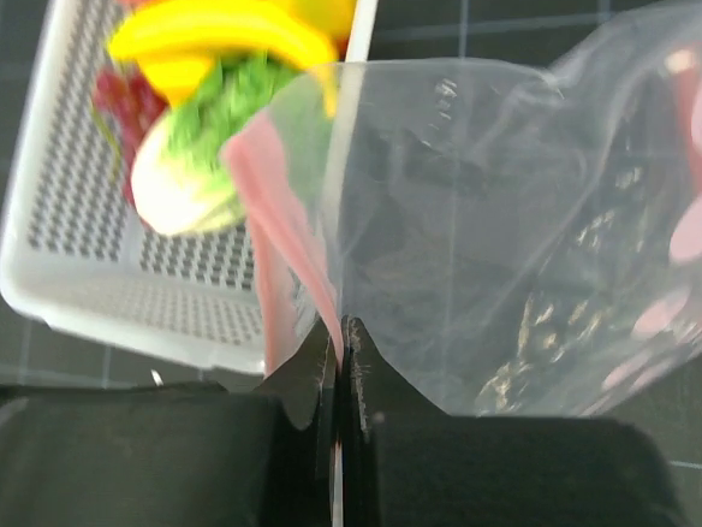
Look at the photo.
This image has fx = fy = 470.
**For this image, determine the depth of the surface at 245,64.**
about 310 mm

**Say which is more distant from the camera: the surface at 135,270 or the surface at 589,410.**
the surface at 135,270

**Work out how far the surface at 93,362 is from the camera's viewpoint.**
about 448 mm

**Let me know how far beyond the banana seen at 220,30 the surface at 16,125 sits along the viewing direction.**
about 191 mm

